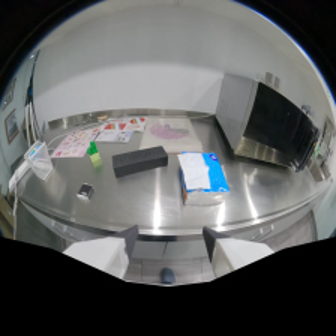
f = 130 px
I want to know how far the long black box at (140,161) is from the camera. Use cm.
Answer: 34.8 centimetres.
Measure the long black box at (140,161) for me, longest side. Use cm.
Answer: 15.5 centimetres.
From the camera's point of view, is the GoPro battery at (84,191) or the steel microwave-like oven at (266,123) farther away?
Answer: The steel microwave-like oven.
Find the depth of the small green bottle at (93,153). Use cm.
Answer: 37.3 centimetres.
